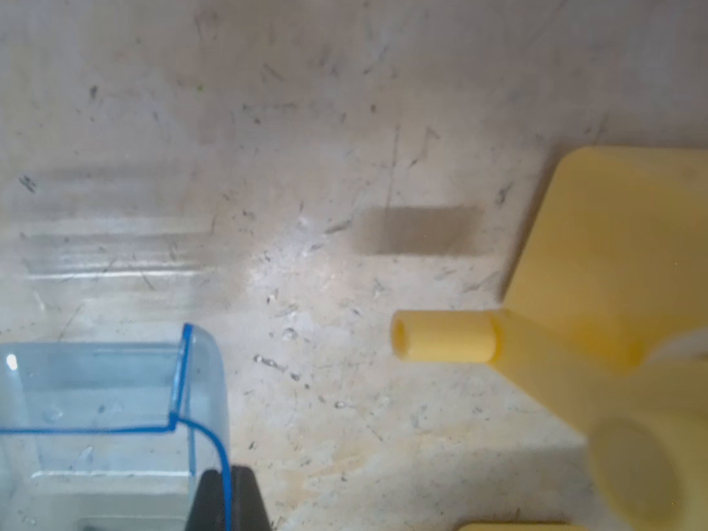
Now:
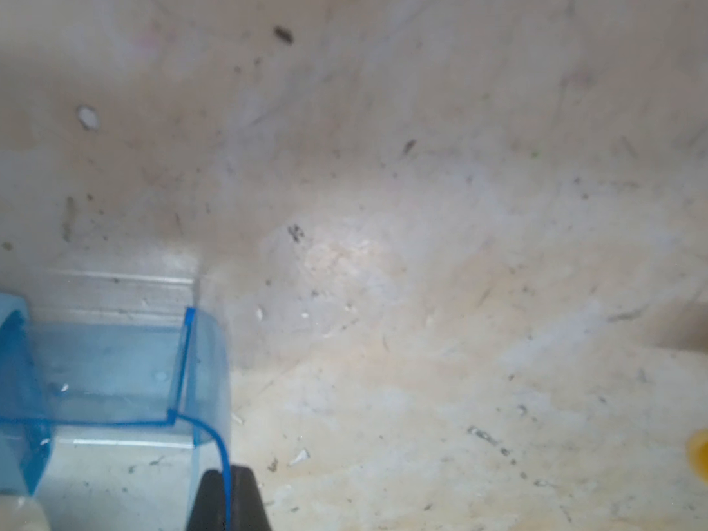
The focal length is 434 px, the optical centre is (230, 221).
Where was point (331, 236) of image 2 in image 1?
[60, 183]
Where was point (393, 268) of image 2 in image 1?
[126, 207]
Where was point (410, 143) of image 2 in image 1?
[93, 89]
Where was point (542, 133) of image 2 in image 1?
[199, 68]
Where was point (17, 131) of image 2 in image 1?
out of view
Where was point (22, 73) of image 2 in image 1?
out of view
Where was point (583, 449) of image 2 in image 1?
[362, 364]
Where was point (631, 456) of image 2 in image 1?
[404, 365]
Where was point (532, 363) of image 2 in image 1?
[281, 284]
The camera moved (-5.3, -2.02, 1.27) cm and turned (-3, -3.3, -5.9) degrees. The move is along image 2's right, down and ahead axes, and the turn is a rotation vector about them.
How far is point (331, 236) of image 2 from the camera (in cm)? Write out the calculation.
Same point in image 1: (60, 183)
Lens distortion: small
Corrected for the turn = (60, 183) rotated by (3, 3.3, 5.9) degrees = (93, 145)
Parallax in x = 93 − 331 = -238 px
Pixels from centre = 93 − 230 = -137 px
Depth = (focal length × move right − pixels from centre × move ahead) ÷ parallax = (434 × (-5.3) − (-137) × 1.27) ÷ (-238) = (-2300.2 − (-173.99)) ÷ (-238) = -2126.21 ÷ (-238) = 8.9 cm
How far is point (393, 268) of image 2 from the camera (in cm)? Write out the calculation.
Same point in image 1: (126, 207)
Lens distortion: small
Corrected for the turn = (126, 207) rotated by (3, 3.3, 5.9) degrees = (155, 175)
Parallax in x = 155 − 393 = -238 px
Pixels from centre = 155 − 230 = -75 px
Depth = (focal length × move right − pixels from centre × move ahead) ÷ parallax = (434 × (-5.3) − (-75) × 1.27) ÷ (-238) = (-2300.2 − (-95.25)) ÷ (-238) = -2204.95 ÷ (-238) = 9.3 cm
